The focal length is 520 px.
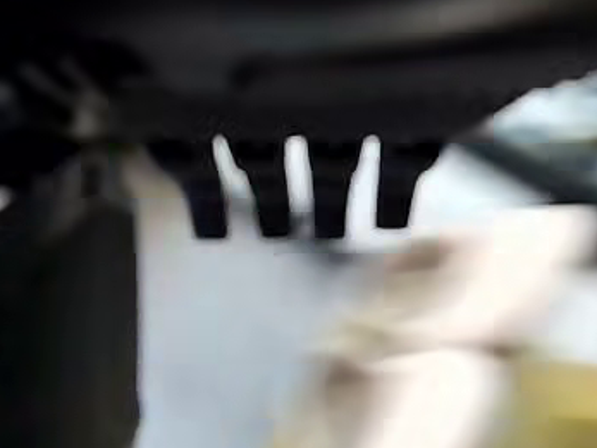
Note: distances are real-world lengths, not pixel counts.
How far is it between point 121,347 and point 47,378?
15 mm

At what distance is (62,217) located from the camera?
7.1 centimetres

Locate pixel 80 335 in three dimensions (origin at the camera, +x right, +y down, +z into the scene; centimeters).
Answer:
(-3.3, 1.7, 7.9)

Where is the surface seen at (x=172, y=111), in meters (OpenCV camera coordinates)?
(-0.016, -0.015, 0.069)

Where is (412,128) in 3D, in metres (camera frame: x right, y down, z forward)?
(0.017, -0.014, 0.076)

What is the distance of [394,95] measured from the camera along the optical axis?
65mm

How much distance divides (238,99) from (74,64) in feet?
0.062

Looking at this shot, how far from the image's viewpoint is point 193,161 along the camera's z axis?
0.103 meters

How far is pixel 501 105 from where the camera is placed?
6.8 centimetres

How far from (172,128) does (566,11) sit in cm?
5.0

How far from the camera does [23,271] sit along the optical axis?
68 millimetres

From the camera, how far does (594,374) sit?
0.293 meters

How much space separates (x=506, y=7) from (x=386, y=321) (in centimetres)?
30.5

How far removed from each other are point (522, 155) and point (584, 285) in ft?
0.280

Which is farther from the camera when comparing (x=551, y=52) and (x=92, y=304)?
(x=92, y=304)

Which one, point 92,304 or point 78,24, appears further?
point 92,304

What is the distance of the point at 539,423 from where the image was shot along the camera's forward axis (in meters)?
0.280

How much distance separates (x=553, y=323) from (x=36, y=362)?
280 millimetres

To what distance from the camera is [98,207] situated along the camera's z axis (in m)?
0.077

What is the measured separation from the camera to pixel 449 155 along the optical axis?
1.035ft
